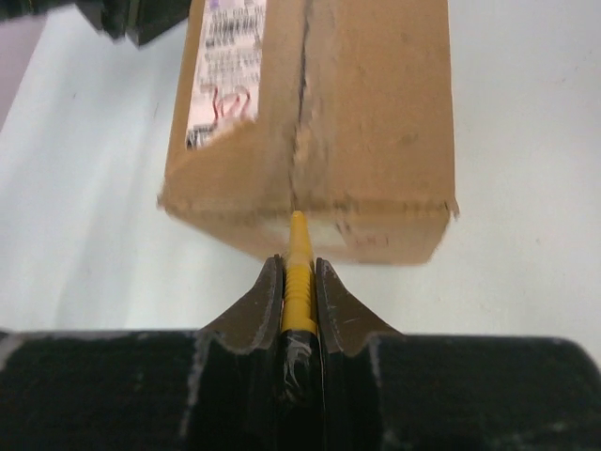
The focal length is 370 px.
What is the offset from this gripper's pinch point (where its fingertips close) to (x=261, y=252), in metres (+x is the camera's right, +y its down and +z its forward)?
(-0.034, 0.011, 0.191)

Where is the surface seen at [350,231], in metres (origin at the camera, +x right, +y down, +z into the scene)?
(0.035, 0.006, 0.253)

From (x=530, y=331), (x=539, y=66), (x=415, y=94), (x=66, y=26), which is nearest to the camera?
(x=415, y=94)

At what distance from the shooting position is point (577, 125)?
379mm

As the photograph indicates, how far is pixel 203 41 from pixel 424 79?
0.519 ft

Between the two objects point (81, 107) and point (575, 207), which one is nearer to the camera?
point (575, 207)

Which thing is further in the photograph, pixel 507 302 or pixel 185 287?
pixel 185 287

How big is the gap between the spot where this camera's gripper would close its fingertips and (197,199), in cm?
11.0

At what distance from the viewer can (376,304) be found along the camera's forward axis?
374 millimetres

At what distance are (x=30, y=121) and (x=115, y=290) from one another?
29.8cm

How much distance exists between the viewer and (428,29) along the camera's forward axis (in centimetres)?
23.7

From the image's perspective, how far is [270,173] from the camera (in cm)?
22.8

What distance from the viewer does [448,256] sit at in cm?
37.2

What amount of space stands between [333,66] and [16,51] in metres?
0.591

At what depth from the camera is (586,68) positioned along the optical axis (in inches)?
15.46

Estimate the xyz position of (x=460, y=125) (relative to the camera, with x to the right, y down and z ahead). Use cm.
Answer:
(17.9, -10.8, 40.5)

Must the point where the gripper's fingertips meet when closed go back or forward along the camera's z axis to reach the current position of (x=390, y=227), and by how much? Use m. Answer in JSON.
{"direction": "forward", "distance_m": 0.087}

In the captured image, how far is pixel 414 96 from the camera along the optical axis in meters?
0.226

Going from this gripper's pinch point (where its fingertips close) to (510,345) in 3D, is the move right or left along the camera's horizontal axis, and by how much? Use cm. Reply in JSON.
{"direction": "right", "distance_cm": 2.1}

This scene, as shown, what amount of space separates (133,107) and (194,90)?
297 mm

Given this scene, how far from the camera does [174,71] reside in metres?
0.503

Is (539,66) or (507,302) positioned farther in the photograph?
(539,66)

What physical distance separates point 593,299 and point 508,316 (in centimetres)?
7.8

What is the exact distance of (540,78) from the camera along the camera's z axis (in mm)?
400

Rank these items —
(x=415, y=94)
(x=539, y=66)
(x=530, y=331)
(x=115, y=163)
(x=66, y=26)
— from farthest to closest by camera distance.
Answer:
(x=66, y=26) → (x=115, y=163) → (x=539, y=66) → (x=530, y=331) → (x=415, y=94)

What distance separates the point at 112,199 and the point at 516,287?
474 millimetres

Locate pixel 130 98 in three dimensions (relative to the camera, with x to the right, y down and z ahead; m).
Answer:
(-0.234, -0.171, 0.506)
